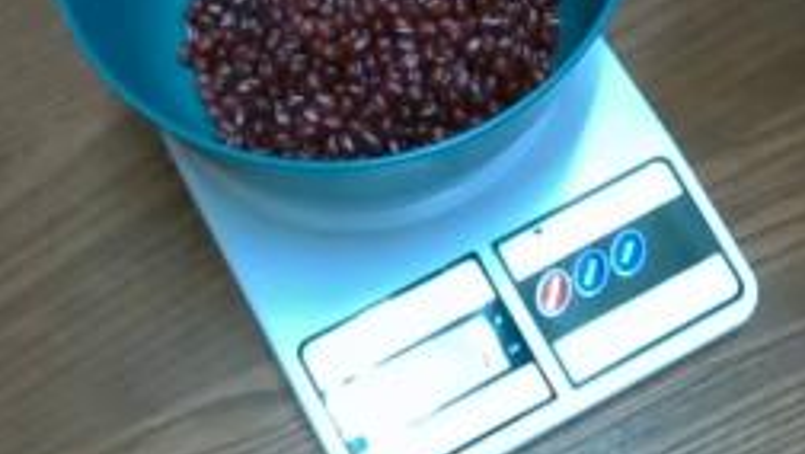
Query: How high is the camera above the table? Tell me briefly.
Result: The camera is at 347 mm.
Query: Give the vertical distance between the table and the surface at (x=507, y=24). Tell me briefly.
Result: It's 58 mm up.
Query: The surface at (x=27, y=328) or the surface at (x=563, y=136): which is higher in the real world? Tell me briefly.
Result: The surface at (x=563, y=136) is higher.
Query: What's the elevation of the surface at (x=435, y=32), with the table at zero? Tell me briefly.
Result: It's 60 mm up.
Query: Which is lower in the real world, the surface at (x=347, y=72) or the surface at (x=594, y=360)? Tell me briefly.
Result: The surface at (x=594, y=360) is lower.
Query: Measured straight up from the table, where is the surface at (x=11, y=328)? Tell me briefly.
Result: Its height is 0 mm.
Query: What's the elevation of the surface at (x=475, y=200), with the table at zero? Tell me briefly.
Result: Its height is 25 mm.
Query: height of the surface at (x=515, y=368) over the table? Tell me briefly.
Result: Its height is 17 mm.
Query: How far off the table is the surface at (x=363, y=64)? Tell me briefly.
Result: It's 59 mm up.
